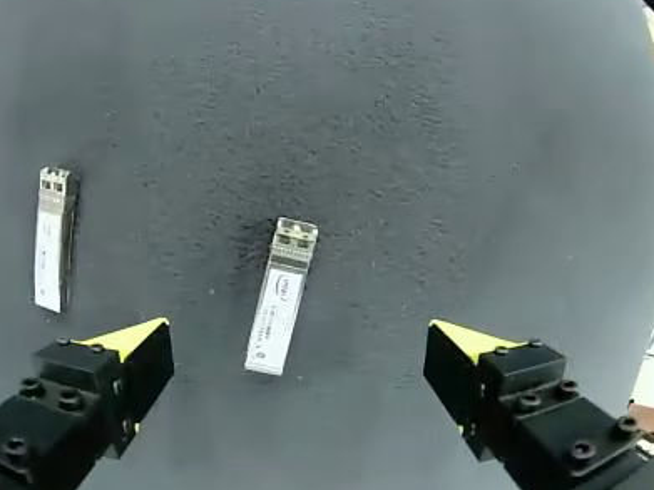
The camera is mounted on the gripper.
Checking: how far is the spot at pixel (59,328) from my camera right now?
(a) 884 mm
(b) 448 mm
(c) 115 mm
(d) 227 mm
c
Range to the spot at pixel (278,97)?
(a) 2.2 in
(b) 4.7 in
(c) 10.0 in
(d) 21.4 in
b
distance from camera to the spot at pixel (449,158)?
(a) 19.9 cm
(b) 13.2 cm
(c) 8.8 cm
b
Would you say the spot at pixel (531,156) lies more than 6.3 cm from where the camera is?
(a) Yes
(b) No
a
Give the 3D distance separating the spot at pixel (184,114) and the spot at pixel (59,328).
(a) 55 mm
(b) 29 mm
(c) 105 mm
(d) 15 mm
c
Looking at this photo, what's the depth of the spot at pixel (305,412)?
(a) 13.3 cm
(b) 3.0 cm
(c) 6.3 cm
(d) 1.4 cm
a
